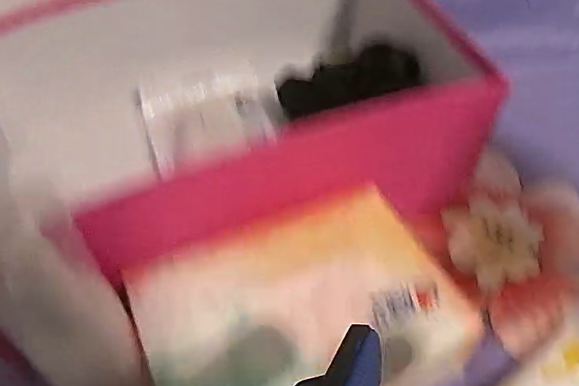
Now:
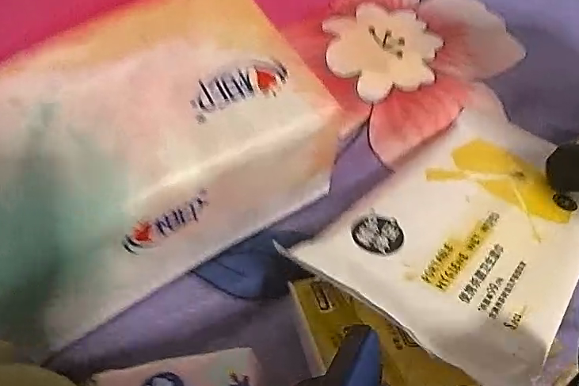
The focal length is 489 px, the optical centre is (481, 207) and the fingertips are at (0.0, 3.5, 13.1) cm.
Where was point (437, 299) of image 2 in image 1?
out of view
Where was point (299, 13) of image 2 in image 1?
[422, 206]
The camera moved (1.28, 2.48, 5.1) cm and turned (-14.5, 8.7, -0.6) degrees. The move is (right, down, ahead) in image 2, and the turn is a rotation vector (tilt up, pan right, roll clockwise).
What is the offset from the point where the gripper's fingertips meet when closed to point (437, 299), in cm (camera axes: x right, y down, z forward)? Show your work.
Match in image 1: out of view, so can't triangulate
Depth by eye ≈ 13.6 cm
Right of the camera = (x − centre x) × depth / focal length = (437 − 481) × 13.6 / 489 = -1.2 cm
Down from the camera = (y − centre y) × depth / focal length = (299 − 207) × 13.6 / 489 = 2.6 cm
Offset = (right, down, depth) − fingertips = (-1.2, 2.6, 13.6) − (0.0, 3.5, 13.1) = (-1.2, -0.9, 0.5) cm
Between the fingers? maybe
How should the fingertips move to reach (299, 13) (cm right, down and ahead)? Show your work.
Match in image 1: (422, 206)
Lens distortion: too large to triangulate
Depth by eye ≈ 20.8 cm
Right of the camera ≈ -8.6 cm
Down from the camera ≈ -9.2 cm
Offset = (right, down, depth) − fingertips = (-8.6, -9.2, 20.8) − (0.0, 3.5, 13.1) = (-8.6, -12.7, 7.7) cm
Between the fingers? no
